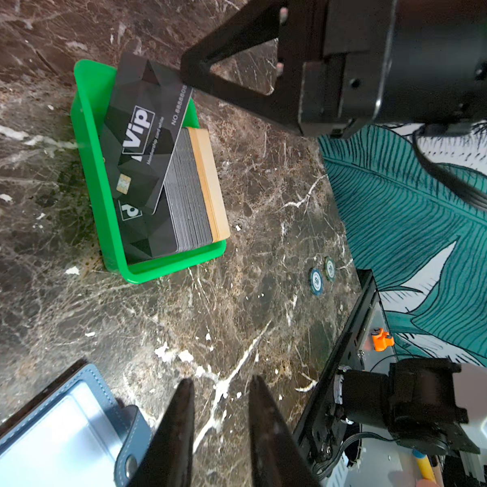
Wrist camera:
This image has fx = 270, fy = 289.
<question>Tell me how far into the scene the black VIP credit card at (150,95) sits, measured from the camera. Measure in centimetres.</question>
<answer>17</answer>
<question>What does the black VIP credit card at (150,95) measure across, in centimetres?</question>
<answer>5</answer>
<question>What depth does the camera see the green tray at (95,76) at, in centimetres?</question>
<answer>17</answer>
